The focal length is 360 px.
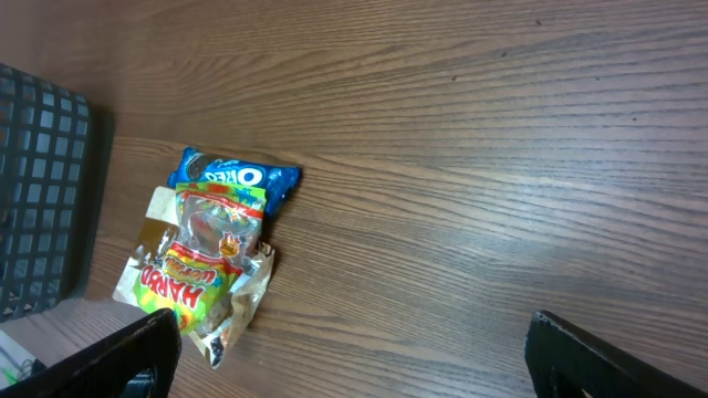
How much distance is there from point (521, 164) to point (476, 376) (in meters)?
0.184

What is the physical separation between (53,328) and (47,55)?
1.839ft

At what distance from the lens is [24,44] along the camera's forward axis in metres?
0.812

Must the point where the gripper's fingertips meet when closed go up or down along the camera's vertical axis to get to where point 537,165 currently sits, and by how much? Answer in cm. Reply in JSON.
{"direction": "up", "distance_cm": 6.1}

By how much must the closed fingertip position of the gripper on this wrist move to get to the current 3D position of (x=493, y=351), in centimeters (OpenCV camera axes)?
(12.0, 9.4, 20.3)

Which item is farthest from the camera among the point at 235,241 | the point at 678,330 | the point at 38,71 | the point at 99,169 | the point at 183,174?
the point at 38,71

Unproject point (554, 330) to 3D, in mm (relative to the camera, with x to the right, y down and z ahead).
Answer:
(47, 31, 82)

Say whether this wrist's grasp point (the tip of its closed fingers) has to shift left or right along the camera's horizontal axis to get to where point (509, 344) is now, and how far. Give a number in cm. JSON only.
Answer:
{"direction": "right", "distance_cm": 13.1}

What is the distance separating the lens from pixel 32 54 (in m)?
0.791

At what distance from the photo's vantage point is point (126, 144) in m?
0.581

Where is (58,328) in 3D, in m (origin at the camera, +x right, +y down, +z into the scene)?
(-0.524, 0.236, 0.635)

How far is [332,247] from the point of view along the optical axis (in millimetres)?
381

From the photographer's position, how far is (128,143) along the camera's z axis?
1.902ft

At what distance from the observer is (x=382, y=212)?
357 mm

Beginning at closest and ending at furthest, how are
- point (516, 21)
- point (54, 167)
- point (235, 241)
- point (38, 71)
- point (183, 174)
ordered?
point (516, 21), point (235, 241), point (183, 174), point (54, 167), point (38, 71)

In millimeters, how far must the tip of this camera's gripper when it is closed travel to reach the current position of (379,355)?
278

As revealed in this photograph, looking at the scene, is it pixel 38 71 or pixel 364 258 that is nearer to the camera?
pixel 364 258

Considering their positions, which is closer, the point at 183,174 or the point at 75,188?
the point at 183,174

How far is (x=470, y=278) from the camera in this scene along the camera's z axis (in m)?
0.312

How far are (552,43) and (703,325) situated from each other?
0.764ft

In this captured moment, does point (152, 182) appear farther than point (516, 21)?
Yes

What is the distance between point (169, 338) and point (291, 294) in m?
0.318

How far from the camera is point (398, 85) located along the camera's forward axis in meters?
0.361

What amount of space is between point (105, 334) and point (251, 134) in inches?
16.27

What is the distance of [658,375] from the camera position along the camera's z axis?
6.1cm

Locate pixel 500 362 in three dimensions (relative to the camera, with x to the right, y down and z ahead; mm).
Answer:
(124, 137, 295)

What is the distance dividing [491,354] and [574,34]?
0.273 m
